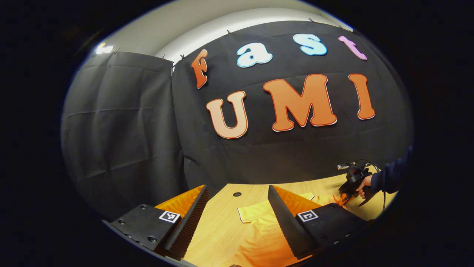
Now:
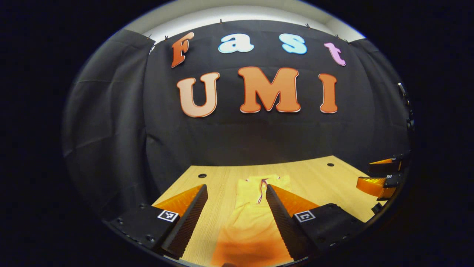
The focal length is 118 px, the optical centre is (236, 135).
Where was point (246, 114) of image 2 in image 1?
[279, 132]
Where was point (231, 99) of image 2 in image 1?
[262, 118]
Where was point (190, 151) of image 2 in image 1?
[227, 170]
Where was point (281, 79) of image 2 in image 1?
[310, 89]
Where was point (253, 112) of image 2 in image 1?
[287, 130]
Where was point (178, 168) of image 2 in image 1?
[214, 187]
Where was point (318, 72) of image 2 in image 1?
[347, 73]
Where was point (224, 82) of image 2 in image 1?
[251, 100]
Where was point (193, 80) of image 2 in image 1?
[220, 101]
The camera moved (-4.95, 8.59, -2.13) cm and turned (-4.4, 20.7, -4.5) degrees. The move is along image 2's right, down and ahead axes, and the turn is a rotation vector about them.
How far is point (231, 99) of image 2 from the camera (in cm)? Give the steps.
Same point in image 1: (262, 118)
Lens distortion: too large to triangulate
Estimated depth: about 68.0 cm
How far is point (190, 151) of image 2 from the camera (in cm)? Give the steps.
Same point in image 1: (227, 170)
Lens distortion: too large to triangulate
Estimated depth: about 79.4 cm
